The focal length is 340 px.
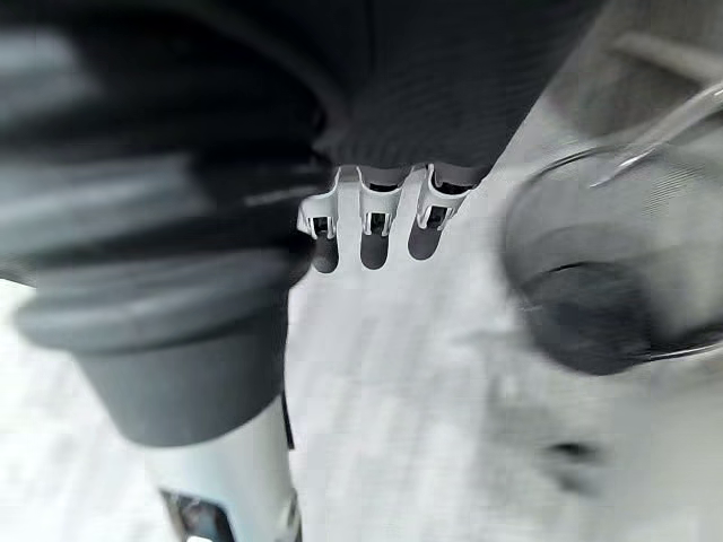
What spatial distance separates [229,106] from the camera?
1.73 inches

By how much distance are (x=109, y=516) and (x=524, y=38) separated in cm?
112.9

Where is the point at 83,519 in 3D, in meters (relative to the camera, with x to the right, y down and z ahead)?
(-0.668, 0.584, 0.831)

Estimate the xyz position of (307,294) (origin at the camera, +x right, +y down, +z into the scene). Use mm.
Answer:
(-98, 22, 750)

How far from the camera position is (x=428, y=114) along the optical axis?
0.067 m

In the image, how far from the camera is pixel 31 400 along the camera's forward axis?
1086mm

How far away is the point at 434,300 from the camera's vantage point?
2.039ft

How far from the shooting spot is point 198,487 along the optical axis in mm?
61

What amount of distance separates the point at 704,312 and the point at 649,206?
172 millimetres

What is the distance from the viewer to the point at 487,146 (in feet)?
0.279

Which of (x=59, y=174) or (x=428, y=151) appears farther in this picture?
(x=428, y=151)

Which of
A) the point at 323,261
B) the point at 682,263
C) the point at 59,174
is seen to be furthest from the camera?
the point at 682,263

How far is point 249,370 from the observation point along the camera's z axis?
6.1 centimetres

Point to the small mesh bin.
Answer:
(610, 283)

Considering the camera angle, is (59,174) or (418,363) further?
(418,363)

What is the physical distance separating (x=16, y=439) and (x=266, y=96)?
5.082 ft

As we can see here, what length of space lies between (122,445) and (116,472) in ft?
0.202

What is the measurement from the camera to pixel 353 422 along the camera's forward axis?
615mm
